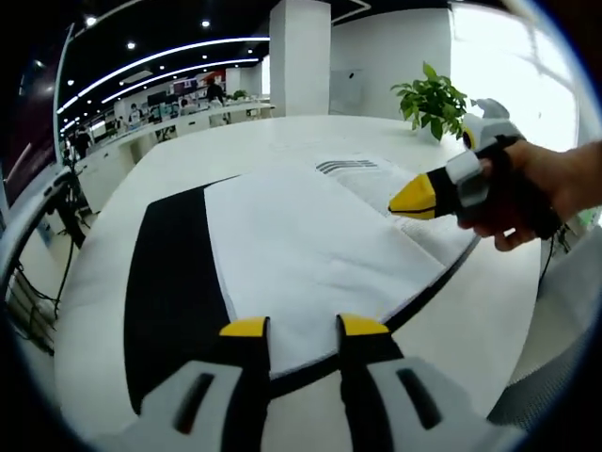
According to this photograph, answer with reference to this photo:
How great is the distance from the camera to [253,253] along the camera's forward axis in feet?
0.603

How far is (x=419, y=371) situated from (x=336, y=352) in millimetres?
73

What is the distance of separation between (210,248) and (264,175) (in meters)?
0.169

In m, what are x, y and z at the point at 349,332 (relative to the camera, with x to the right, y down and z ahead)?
(0.023, 0.054, 0.087)

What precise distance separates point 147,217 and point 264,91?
709.9 centimetres

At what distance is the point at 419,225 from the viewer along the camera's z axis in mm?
206

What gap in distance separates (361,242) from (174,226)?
22.8cm

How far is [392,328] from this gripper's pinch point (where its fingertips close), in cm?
6.8

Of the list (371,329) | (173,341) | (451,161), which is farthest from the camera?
(451,161)

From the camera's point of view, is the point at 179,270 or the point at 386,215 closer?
the point at 179,270

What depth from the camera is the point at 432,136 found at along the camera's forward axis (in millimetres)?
644

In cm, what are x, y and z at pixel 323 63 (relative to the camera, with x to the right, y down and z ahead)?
(29.5, -239.1, 218.5)

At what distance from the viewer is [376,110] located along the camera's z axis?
8.278 ft

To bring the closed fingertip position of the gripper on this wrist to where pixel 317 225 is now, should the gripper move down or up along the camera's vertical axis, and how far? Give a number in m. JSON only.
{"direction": "up", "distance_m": 0.059}

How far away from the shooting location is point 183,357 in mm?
100

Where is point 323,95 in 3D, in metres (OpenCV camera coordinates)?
(0.306, -1.987, 2.543)

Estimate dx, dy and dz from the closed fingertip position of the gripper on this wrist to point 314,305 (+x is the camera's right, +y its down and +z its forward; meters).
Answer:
(0.005, 0.001, 0.023)

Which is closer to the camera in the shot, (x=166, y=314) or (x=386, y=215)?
(x=166, y=314)

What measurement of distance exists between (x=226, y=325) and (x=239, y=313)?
1.5 cm

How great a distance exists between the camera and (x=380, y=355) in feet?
0.215

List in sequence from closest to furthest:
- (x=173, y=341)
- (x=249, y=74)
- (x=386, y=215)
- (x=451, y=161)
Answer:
(x=173, y=341)
(x=451, y=161)
(x=386, y=215)
(x=249, y=74)

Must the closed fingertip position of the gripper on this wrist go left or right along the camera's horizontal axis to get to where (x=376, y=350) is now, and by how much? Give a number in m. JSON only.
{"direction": "right", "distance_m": 0.029}

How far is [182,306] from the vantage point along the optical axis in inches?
5.32

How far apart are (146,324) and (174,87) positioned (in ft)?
17.316

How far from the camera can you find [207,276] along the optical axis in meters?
0.163

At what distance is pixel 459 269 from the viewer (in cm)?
16.3

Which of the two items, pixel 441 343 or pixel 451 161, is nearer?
pixel 441 343
